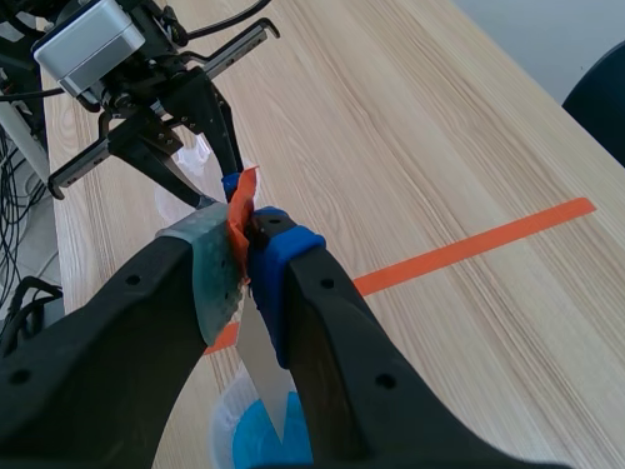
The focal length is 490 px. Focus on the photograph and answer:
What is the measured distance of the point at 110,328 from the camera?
7.5 cm

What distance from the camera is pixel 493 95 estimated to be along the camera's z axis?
1.978 feet

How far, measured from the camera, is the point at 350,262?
48.6 centimetres

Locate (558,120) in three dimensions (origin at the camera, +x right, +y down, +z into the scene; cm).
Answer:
(28.7, -13.3, 57.5)

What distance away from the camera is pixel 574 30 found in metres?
0.957

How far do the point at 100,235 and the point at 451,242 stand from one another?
36.7 centimetres

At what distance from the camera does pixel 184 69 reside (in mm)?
261

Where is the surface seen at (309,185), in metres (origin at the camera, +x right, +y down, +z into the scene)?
(-0.004, -0.054, 0.540)

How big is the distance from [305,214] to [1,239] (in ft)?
4.035

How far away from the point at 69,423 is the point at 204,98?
22.3cm

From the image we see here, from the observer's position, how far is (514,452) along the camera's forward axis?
390 mm

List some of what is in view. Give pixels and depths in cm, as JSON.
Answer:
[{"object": "plate", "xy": [261, 444], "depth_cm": 35.5}]

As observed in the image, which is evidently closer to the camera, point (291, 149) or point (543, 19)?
point (291, 149)

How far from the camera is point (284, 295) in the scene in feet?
0.338

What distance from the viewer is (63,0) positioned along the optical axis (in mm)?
270

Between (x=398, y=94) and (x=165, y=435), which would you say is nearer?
(x=165, y=435)

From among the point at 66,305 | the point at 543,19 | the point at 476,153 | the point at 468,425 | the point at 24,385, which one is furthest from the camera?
the point at 543,19

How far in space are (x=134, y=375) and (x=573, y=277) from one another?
18.62 inches
